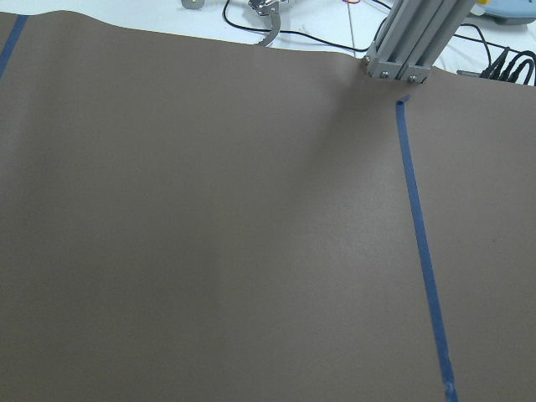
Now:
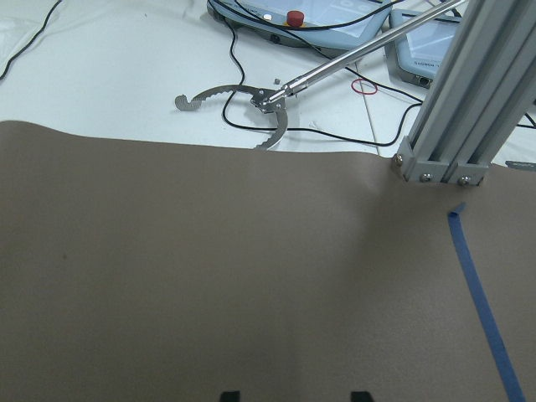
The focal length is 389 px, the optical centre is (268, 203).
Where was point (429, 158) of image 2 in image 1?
[388, 59]
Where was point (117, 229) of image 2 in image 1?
[158, 99]
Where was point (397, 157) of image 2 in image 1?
[365, 57]
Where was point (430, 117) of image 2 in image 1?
[392, 26]
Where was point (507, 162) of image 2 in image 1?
[458, 71]
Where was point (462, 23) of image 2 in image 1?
out of view
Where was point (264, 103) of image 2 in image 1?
[260, 6]
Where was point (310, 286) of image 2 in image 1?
[295, 145]
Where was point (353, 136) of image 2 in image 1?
[335, 41]
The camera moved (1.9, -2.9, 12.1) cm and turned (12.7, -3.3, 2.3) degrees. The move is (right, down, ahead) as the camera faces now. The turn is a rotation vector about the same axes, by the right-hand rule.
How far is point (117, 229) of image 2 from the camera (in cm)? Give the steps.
Match in image 1: (158, 99)
Lens distortion: small
With the camera's turn undone = (158, 99) rotated by (-12.7, 3.3, -2.3) degrees = (183, 192)
Parallax in x = 183 - 117 = 66 px
Pixels from centre = 183 - 268 = -85 px
Depth = (focal length * move right - pixels from centre * move ahead) / parallax = (389 * 1.9 - (-85) * 12.1) / 66 = (739.1 - (-1028.5)) / 66 = 1767.6 / 66 = 26.8 cm
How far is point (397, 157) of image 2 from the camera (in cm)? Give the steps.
Match in image 1: (365, 57)
Lens distortion: small
With the camera's turn undone = (365, 57) rotated by (-12.7, 3.3, -2.3) degrees = (379, 144)
Parallax in x = 379 - 397 = -18 px
Pixels from centre = 379 - 268 = 111 px
Depth = (focal length * move right - pixels from centre * move ahead) / parallax = (389 * 1.9 - 111 * 12.1) / (-18) = (739.1 - 1343.1) / (-18) = -604 / (-18) = 33.6 cm
